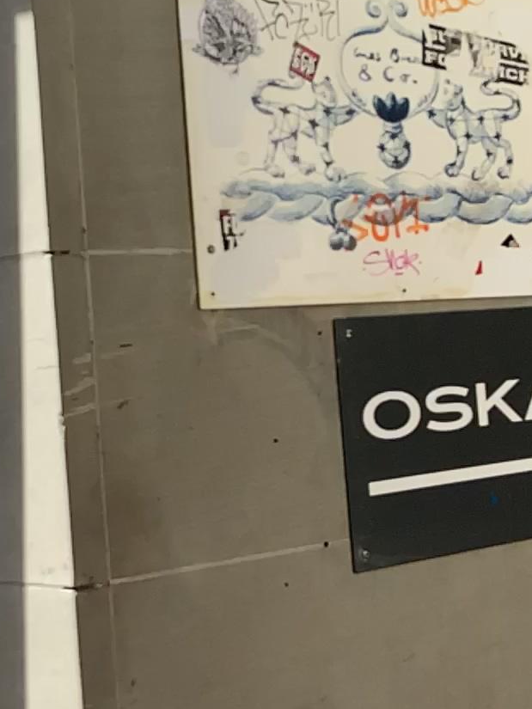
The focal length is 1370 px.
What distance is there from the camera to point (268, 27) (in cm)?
210

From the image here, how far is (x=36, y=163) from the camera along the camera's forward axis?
190 cm

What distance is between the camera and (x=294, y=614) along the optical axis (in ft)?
6.83

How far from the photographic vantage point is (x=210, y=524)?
200cm

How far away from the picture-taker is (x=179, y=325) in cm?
198

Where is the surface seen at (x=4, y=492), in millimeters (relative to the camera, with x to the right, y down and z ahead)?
(-375, 198, 1974)

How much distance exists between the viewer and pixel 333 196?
216cm

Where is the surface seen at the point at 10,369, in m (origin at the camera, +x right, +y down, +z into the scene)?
(-0.36, 0.02, 1.95)

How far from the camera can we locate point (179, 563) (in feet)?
6.46

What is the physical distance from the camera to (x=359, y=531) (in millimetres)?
2158

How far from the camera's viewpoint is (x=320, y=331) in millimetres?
2134
